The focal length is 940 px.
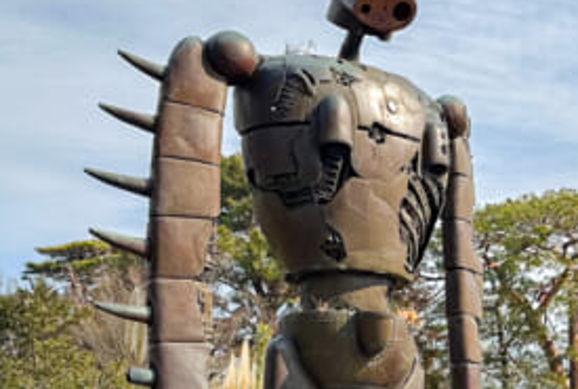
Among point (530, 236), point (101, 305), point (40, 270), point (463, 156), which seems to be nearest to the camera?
point (101, 305)

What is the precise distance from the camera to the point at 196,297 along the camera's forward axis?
12.2 feet

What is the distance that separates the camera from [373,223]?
3.98m

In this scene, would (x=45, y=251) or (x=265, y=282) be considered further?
(x=45, y=251)

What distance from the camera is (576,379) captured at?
19947mm

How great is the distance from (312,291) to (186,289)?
616mm

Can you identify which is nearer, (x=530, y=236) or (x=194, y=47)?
(x=194, y=47)

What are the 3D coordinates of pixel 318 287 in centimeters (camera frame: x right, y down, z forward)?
(13, 40, 404)

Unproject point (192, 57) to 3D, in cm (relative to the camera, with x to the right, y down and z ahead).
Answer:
(-38, -54, 392)

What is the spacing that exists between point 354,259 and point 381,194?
306mm

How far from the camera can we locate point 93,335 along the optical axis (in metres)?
19.7

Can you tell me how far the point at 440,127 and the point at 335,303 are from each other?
3.24 feet

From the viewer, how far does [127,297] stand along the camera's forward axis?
20.6 meters

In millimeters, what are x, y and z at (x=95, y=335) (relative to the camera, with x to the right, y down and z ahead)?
(-3901, 2881, 19638)

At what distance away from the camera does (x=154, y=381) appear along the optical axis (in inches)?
141

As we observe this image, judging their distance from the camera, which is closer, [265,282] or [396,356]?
[396,356]

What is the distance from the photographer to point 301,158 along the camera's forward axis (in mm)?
3924

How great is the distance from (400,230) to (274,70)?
87 cm

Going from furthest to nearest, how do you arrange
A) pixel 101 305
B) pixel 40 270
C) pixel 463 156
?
pixel 40 270 > pixel 463 156 > pixel 101 305

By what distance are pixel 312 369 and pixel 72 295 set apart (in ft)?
70.2

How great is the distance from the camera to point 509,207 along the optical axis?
20.3 metres

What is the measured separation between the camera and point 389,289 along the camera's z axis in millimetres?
4125

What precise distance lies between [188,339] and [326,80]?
1219 millimetres
